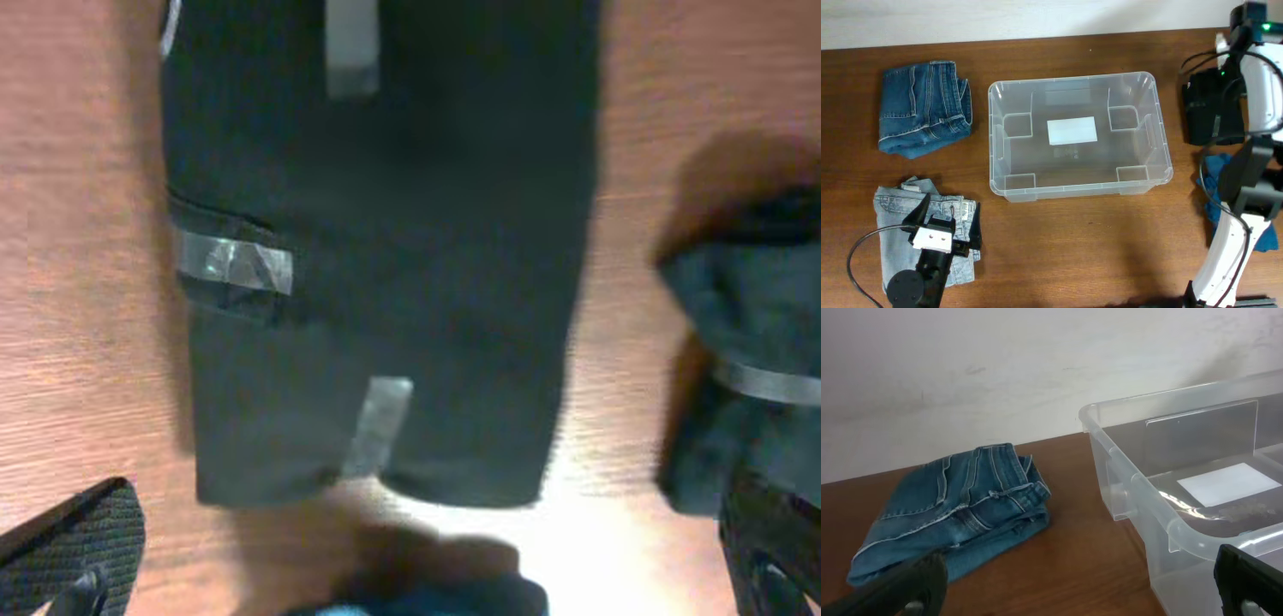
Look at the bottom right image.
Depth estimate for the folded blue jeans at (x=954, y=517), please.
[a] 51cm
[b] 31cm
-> b
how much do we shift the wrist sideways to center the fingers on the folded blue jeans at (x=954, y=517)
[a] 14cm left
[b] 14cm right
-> a
